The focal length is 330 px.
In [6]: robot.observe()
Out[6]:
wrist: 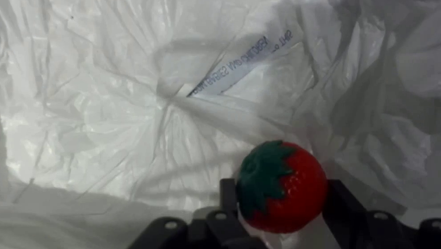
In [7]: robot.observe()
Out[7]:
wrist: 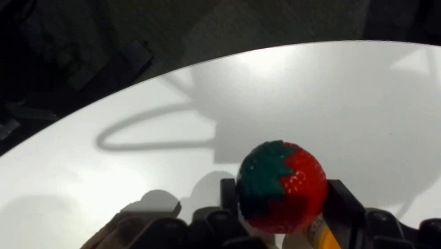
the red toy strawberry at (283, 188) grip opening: 4 cm
